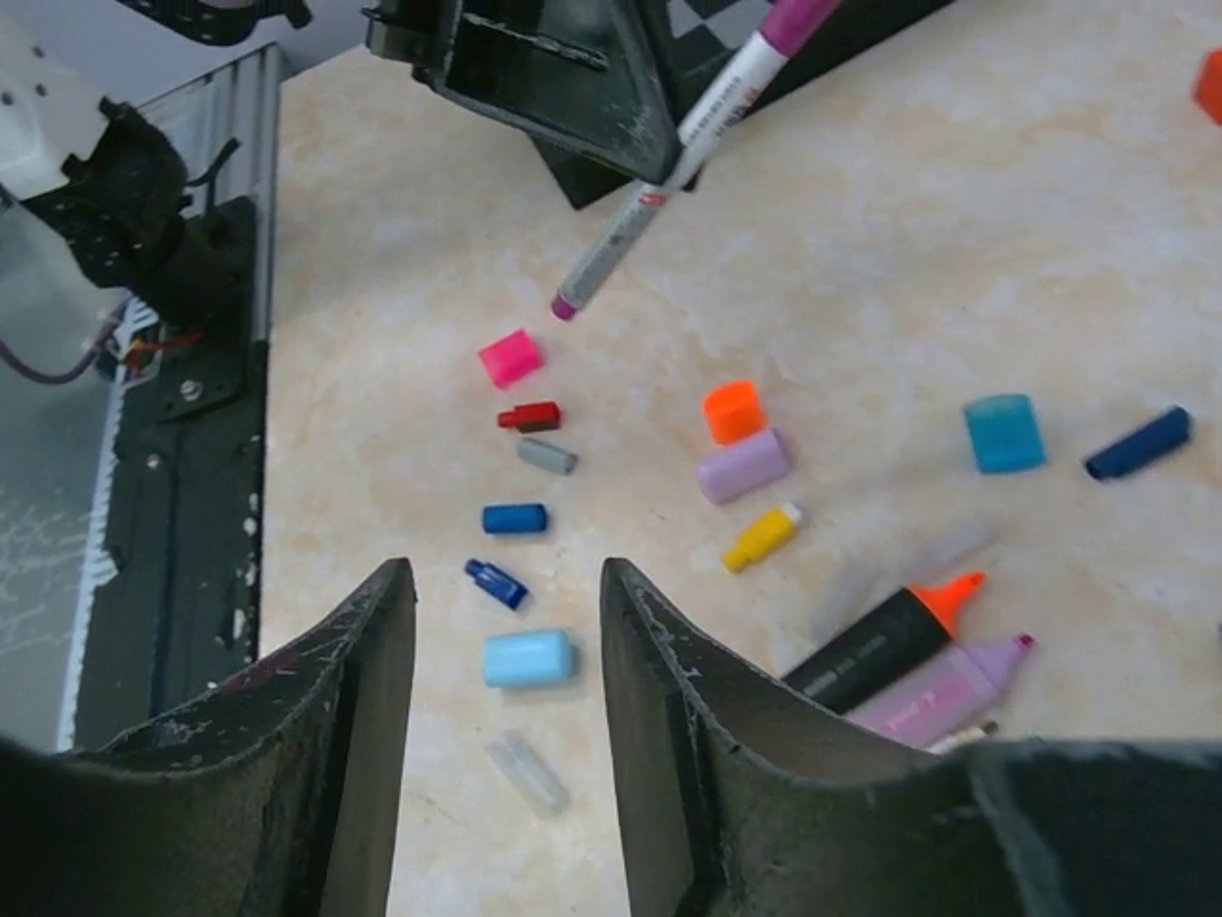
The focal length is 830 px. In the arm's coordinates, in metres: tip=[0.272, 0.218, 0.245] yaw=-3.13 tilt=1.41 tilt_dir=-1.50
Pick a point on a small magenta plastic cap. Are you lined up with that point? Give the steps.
Small magenta plastic cap: pixel (510, 358)
Where the gripper would land, going straight down: (699, 784)
Gap right in the image ≈ -0.081 m
Gap up in the image ≈ 0.231 m
Image right, in the arm's axes = (cos(yaw), sin(yaw)) = (cos(-3.13), sin(-3.13)) = (-1.000, -0.012)
Image up, in the arm's axes = (-sin(yaw), cos(yaw)) = (0.012, -1.000)
Move = gap right × image right + gap up × image up = -0.081 × (-1.000, -0.012) + 0.231 × (0.012, -1.000) = (0.084, -0.230) m
Target = tip + move = (0.272, 0.218) + (0.084, -0.230) = (0.356, -0.012) m
Distance to move = √(0.084² + (-0.230)²) = 0.245 m
Lined up (within 0.02 m)? 0.245 ≥ 0.02, so no
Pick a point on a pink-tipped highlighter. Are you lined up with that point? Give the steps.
Pink-tipped highlighter: pixel (955, 686)
Where the gripper would land, going straight down: (699, 784)
Gap right in the image ≈ 0.102 m
Gap up in the image ≈ 0.027 m
Image right, in the arm's axes = (cos(yaw), sin(yaw)) = (cos(-3.13), sin(-3.13)) = (-1.000, -0.012)
Image up, in the arm's axes = (-sin(yaw), cos(yaw)) = (0.012, -1.000)
Move = gap right × image right + gap up × image up = 0.102 × (-1.000, -0.012) + 0.027 × (0.012, -1.000) = (-0.102, -0.028) m
Target = tip + move = (0.272, 0.218) + (-0.102, -0.028) = (0.170, 0.190) m
Distance to move = √((-0.102)² + (-0.028)²) = 0.106 m
Lined up (within 0.02 m)? 0.106 ≥ 0.02, so no
